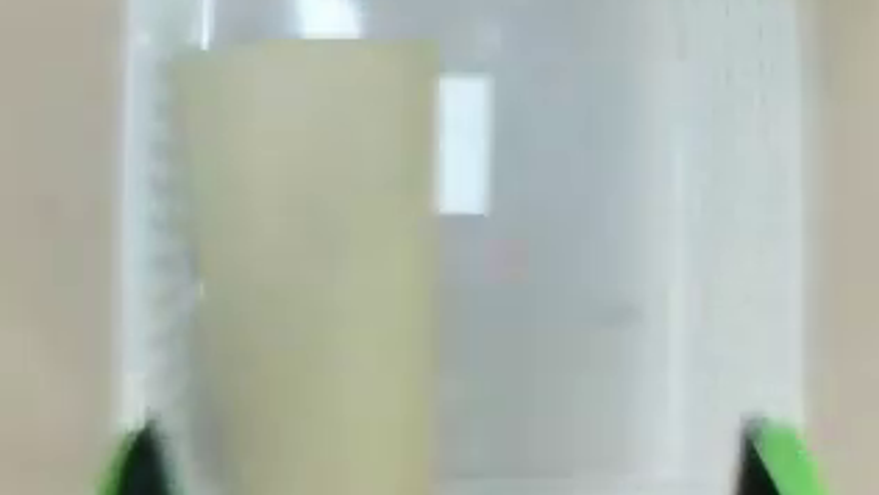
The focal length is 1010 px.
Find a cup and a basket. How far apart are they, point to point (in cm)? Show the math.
Cup: at (310, 273), depth: about 27.7 cm
Basket: at (746, 162), depth: about 39.4 cm
Gap in the image plane: about 16.1 cm
Depth gap = 39.4 - 27.7 = 11.7 cm
Total distance = sqrt(gap in the image plane^2 + depth gap^2) = sqrt(16.1^2 + 11.7^2) = 19.9 cm
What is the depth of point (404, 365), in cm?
29.2
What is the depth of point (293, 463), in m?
0.284
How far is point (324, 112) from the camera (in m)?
0.274
